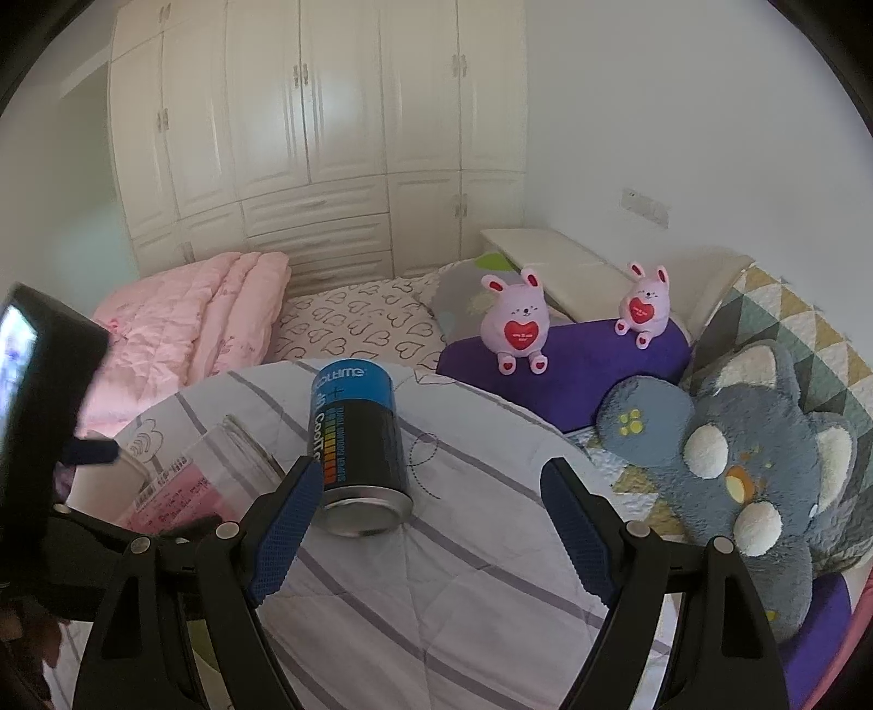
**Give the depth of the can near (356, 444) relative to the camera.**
18.3 cm

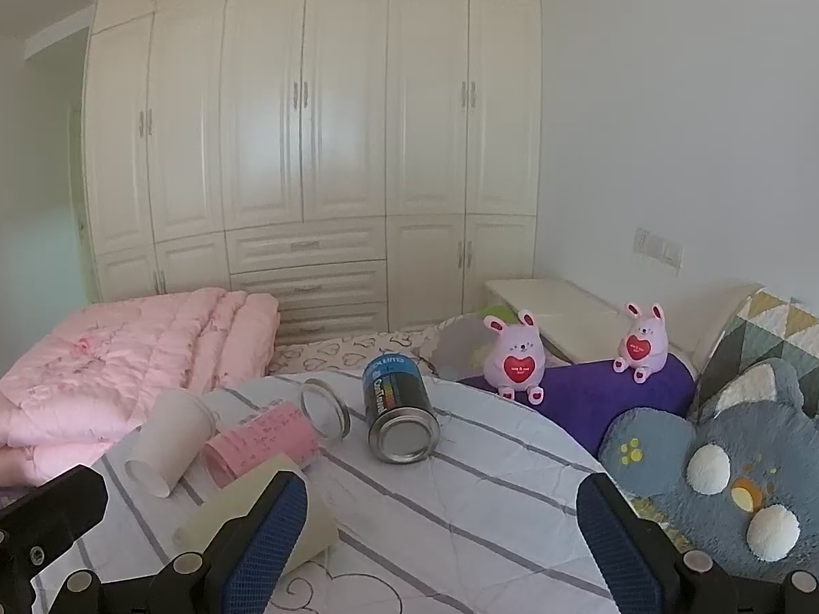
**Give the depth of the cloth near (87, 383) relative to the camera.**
76.0 cm

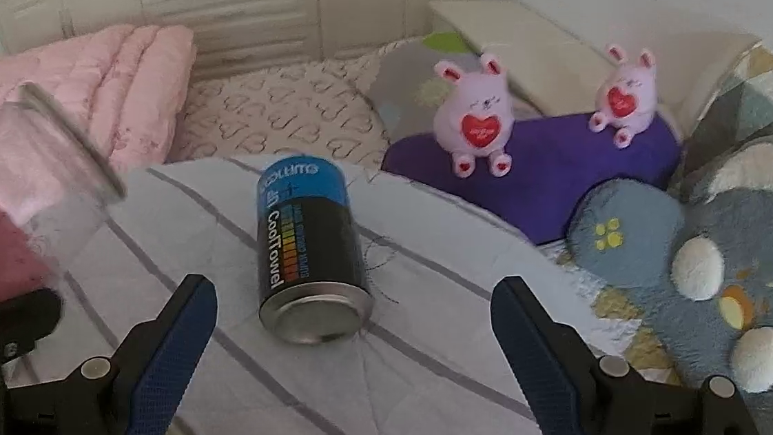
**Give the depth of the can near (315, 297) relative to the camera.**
20.9 cm

